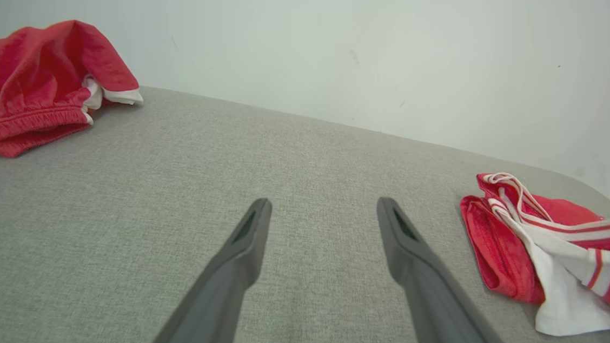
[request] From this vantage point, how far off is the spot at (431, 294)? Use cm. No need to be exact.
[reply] 6 centimeters.
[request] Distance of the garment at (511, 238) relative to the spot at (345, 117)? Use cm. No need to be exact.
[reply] 54 centimeters.
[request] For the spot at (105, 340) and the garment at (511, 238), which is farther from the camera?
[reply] The garment at (511, 238).
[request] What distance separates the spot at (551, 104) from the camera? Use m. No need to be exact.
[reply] 0.71 meters.
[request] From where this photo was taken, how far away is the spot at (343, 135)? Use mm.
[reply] 390 millimeters.
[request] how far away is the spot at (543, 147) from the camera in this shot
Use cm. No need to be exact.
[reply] 79 centimeters.
